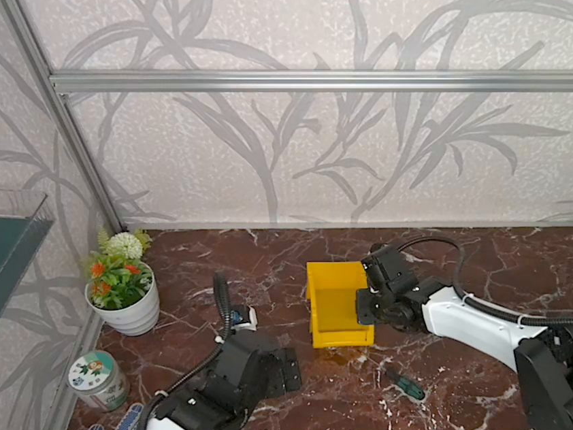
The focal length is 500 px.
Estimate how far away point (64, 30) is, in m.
0.898
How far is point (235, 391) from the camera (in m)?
0.615
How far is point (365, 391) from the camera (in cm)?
96.0
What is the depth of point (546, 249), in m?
1.198
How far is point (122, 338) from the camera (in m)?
1.032
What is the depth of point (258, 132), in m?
1.081
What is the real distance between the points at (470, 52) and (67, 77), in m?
0.762
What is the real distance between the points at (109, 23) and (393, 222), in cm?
73.6
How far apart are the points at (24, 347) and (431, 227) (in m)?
0.909
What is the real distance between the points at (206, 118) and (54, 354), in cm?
57.3
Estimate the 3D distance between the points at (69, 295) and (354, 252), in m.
0.635
